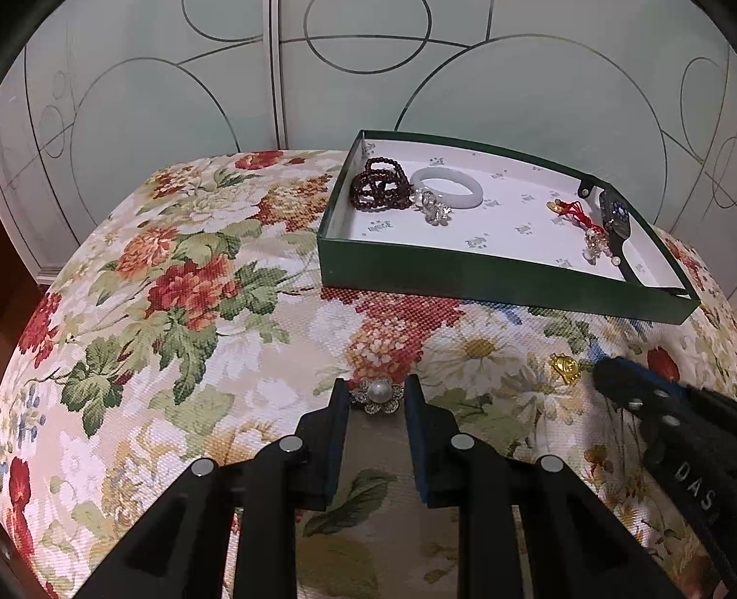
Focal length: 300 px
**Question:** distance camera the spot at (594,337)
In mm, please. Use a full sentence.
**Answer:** The z-distance from the camera to the spot at (594,337) is 153 millimetres.

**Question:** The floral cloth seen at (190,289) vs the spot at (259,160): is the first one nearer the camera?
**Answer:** Yes.

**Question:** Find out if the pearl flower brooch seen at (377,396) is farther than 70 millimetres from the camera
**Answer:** Yes.

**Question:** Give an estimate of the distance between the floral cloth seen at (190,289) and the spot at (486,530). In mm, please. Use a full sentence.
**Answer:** The actual distance between the floral cloth seen at (190,289) and the spot at (486,530) is close to 198 millimetres.

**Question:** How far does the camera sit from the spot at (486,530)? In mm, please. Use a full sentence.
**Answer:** From the viewpoint of this photo, the spot at (486,530) is 44 millimetres away.

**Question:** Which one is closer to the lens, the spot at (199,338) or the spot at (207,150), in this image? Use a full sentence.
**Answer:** Of the spot at (207,150) and the spot at (199,338), the one nearer the lens is the spot at (199,338).

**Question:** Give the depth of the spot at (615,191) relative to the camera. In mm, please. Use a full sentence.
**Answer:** The distance from the camera to the spot at (615,191) is 261 millimetres.

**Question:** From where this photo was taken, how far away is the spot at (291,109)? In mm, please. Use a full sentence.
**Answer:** The spot at (291,109) is at a depth of 327 millimetres.

